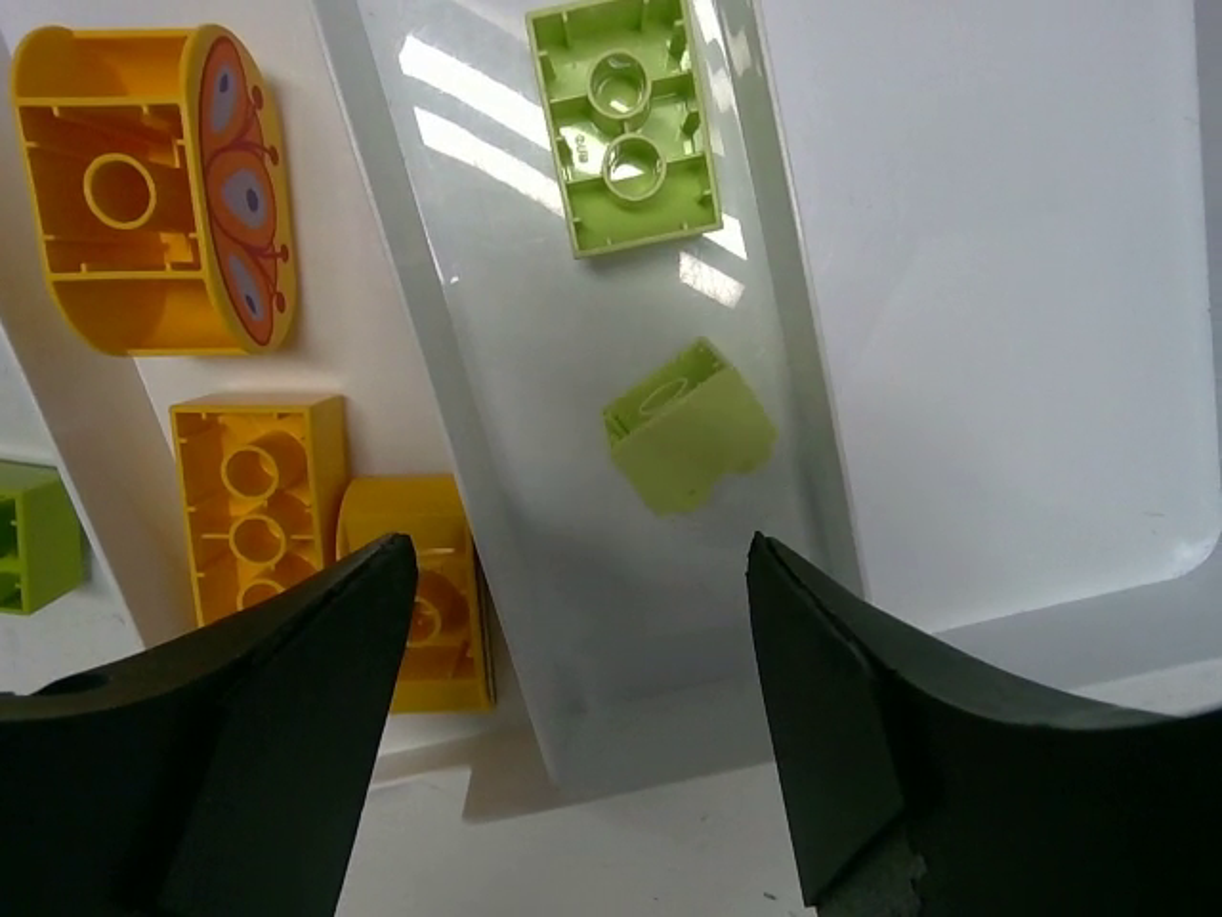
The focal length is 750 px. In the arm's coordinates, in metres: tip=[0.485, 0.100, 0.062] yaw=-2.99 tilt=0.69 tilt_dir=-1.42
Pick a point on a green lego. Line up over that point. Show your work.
Green lego: pixel (621, 90)
Going straight down, the gripper lands at: (588, 500)
Error right in the image ≈ 0.008 m
Error up in the image ≈ 0.092 m
Image right, in the arm's axes = (cos(yaw), sin(yaw)) = (cos(-2.99), sin(-2.99)) = (-0.989, -0.151)
Image up, in the arm's axes = (-sin(yaw), cos(yaw)) = (0.151, -0.989)
Move = error right * image right + error up * image up = 0.008 * (-0.989, -0.151) + 0.092 * (0.151, -0.989) = (0.006, -0.092) m
Target = tip + move = (0.485, 0.100) + (0.006, -0.092) = (0.491, 0.008) m
Distance to move = sqrt(0.006^2 + (-0.092)^2) = 0.092 m
Lined up to begin with (within 0.02 m)? 0.092 >= 0.02, so no
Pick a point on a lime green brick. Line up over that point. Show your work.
Lime green brick: pixel (41, 526)
Going straight down, the gripper lands at: (588, 500)
Error right in the image ≈ -0.131 m
Error up in the image ≈ -0.004 m
Image right, in the arm's axes = (cos(yaw), sin(yaw)) = (cos(-2.99), sin(-2.99)) = (-0.989, -0.151)
Image up, in the arm's axes = (-sin(yaw), cos(yaw)) = (0.151, -0.989)
Move = error right * image right + error up * image up = -0.131 * (-0.989, -0.151) + (-0.004) * (0.151, -0.989) = (0.129, 0.024) m
Target = tip + move = (0.485, 0.100) + (0.129, 0.024) = (0.614, 0.124) m
Distance to move = sqrt(0.129^2 + 0.024^2) = 0.131 m
Lined up to begin with (within 0.02 m)? 0.131 >= 0.02, so no
